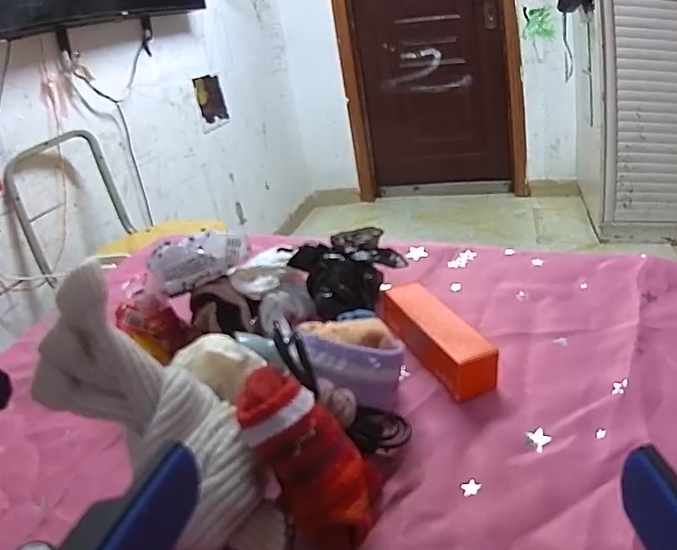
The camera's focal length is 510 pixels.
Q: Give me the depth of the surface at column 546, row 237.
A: The distance between the lens and the surface at column 546, row 237 is 2.06 m.
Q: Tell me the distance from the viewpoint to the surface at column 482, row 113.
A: In this image, the depth of the surface at column 482, row 113 is roughly 2.47 m.
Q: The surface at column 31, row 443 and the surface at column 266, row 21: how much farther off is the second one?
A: The distance from the camera to the surface at column 266, row 21 exceeds that to the surface at column 31, row 443 by 2.05 m.
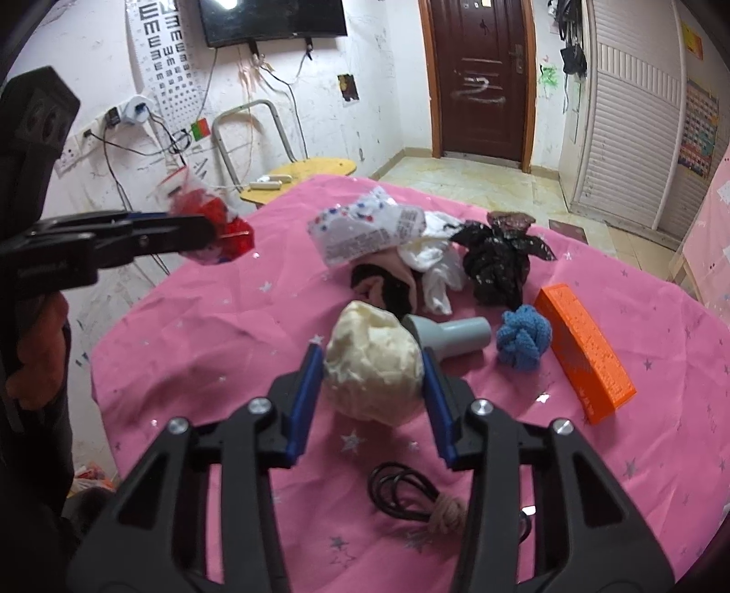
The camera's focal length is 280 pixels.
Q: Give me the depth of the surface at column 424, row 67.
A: The distance between the lens and the surface at column 424, row 67 is 1.76 m.
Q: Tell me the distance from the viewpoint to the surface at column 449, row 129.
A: In this image, the depth of the surface at column 449, row 129 is roughly 2.14 m.
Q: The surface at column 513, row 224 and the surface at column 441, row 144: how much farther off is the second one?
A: The distance from the camera to the surface at column 441, row 144 exceeds that to the surface at column 513, row 224 by 2.08 m.
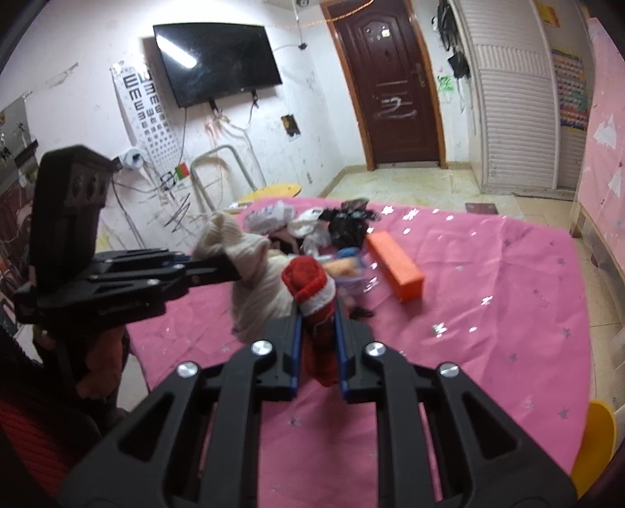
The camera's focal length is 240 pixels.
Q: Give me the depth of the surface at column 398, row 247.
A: The distance between the lens and the surface at column 398, row 247 is 0.24 m.
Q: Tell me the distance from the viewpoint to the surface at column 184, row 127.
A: In this image, the depth of the surface at column 184, row 127 is roughly 0.98 m.
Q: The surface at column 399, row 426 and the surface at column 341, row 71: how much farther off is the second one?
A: The distance from the camera to the surface at column 341, row 71 exceeds that to the surface at column 399, row 426 by 1.95 m.
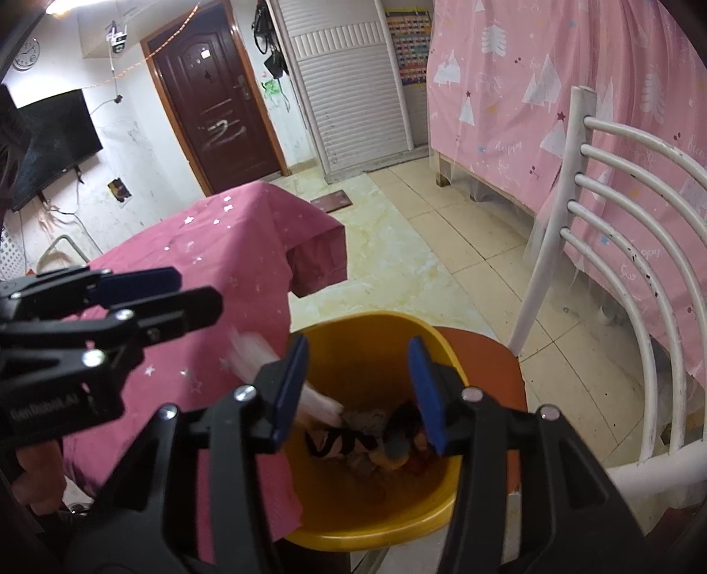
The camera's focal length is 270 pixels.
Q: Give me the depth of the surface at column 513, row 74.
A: The distance between the lens and the surface at column 513, row 74 is 0.75 m.
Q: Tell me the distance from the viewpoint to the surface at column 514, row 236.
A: In this image, the depth of the surface at column 514, row 236 is roughly 1.21 m.
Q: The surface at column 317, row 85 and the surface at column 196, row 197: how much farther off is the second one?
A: The distance from the camera to the surface at column 196, row 197 exceeds that to the surface at column 317, row 85 by 0.80 m.
